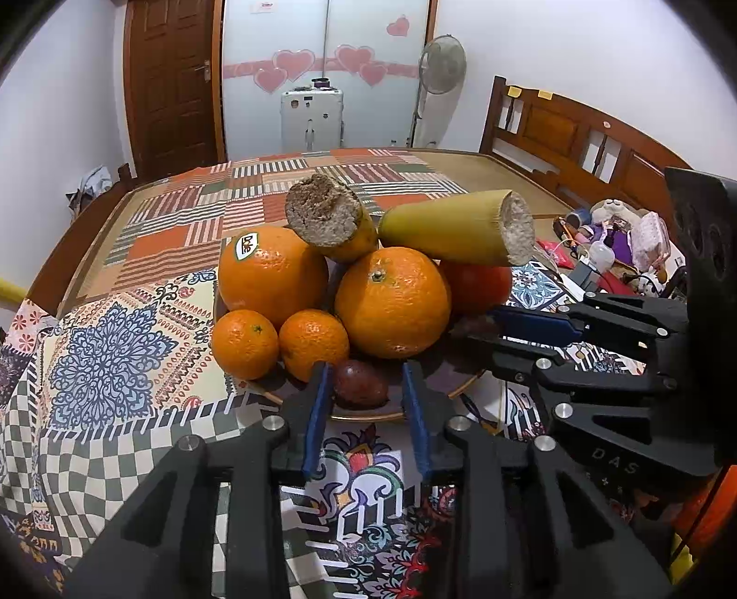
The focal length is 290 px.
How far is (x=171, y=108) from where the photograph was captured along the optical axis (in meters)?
1.560

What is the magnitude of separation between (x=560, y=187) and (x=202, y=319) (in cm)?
148.1

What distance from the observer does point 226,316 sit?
4.83 inches

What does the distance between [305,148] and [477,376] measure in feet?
5.642

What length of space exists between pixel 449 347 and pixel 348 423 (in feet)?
0.243

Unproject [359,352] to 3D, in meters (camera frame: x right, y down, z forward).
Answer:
(-0.005, 0.029, 0.154)

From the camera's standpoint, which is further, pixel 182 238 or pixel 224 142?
pixel 224 142

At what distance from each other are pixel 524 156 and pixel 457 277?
5.009ft

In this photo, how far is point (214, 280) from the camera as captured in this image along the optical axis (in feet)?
0.721

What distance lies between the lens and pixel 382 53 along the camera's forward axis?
1.475m

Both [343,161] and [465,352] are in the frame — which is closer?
[465,352]

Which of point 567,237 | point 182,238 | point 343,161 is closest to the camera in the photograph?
point 182,238

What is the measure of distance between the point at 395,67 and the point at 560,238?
175.6 centimetres

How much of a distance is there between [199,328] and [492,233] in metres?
0.195

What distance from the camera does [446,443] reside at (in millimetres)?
72

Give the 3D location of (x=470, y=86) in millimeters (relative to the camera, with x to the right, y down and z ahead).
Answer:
(661, -1378, 1381)

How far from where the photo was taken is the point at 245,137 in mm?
1605

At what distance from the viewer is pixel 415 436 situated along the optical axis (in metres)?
0.081

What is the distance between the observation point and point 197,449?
6.1 cm

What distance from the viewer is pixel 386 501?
0.112 meters

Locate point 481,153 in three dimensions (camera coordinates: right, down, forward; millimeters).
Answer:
(684, -879, 1468)

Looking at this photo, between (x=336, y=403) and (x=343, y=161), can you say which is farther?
(x=343, y=161)

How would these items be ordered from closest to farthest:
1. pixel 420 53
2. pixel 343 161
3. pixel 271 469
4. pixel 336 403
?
1. pixel 271 469
2. pixel 336 403
3. pixel 343 161
4. pixel 420 53
